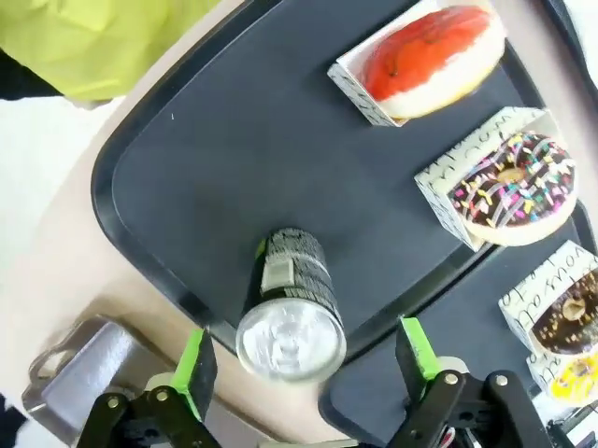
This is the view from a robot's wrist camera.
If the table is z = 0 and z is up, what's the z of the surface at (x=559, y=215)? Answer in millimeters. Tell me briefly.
Its height is 94 millimeters.

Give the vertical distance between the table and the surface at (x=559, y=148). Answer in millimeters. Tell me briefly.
It's 70 millimeters up.

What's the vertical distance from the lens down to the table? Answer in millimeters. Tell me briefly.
It's 242 millimeters up.

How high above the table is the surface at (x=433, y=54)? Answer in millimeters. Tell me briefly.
Its height is 92 millimeters.

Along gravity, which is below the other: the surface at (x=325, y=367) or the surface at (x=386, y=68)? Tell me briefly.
The surface at (x=386, y=68) is lower.

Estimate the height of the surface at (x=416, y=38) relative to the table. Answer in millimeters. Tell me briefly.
It's 82 millimeters up.

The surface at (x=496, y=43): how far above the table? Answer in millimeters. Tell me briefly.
Its height is 94 millimeters.

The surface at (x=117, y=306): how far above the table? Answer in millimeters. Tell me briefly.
It's 0 millimeters up.

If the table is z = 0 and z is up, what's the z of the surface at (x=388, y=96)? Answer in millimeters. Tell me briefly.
It's 74 millimeters up.

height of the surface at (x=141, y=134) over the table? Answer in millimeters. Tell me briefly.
It's 0 millimeters up.

